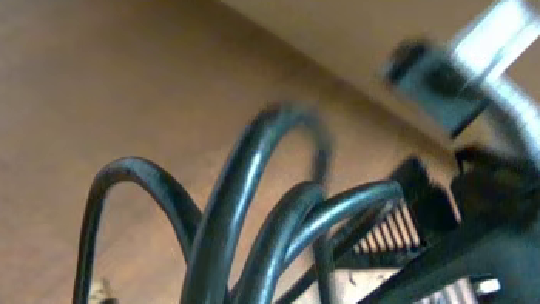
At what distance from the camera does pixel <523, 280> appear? 18.2 centimeters
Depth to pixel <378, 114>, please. 89.7 centimeters
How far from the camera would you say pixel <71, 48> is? 68.3 centimeters
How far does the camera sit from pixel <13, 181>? 49.9 centimeters
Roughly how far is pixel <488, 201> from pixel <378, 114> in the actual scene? 70.5 centimeters
